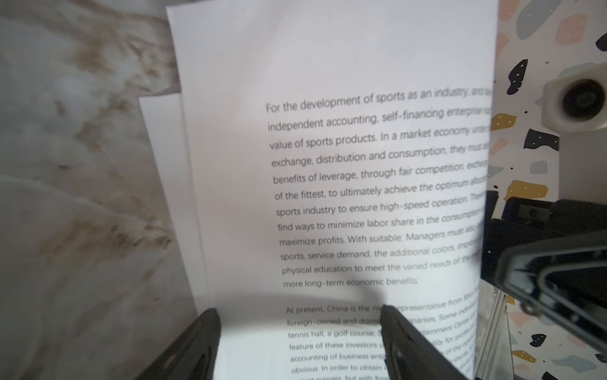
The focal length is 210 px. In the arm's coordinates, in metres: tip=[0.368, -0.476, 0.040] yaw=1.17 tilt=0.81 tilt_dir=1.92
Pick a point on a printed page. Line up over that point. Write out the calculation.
Printed page: at (338, 97)
Spot straight below the gripper: (288, 317)
Gap right in the image ≈ 0.001 m
Gap up in the image ≈ 0.086 m
Image right, in the arm's axes = (cos(yaw), sin(yaw)) = (cos(1.17), sin(1.17)) = (0.390, 0.921)
Image up, in the arm's axes = (-sin(yaw), cos(yaw)) = (-0.921, 0.390)
Move = gap right * image right + gap up * image up = 0.001 * (0.390, 0.921) + 0.086 * (-0.921, 0.390) = (-0.079, 0.034) m
New position = tip + move = (0.368, -0.476) + (-0.079, 0.034) = (0.289, -0.442) m
Distance to move = sqrt((-0.079)^2 + 0.034^2) = 0.086 m
Already lined up (within 0.02 m)? 0.086 >= 0.02, so no
